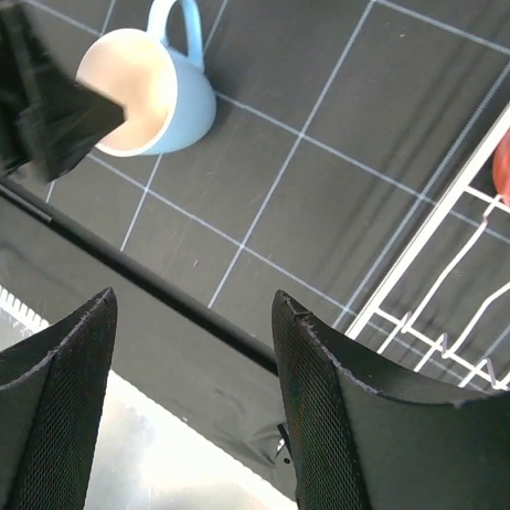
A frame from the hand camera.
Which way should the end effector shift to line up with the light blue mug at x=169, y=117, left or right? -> left
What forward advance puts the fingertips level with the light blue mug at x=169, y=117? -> 16.5 cm
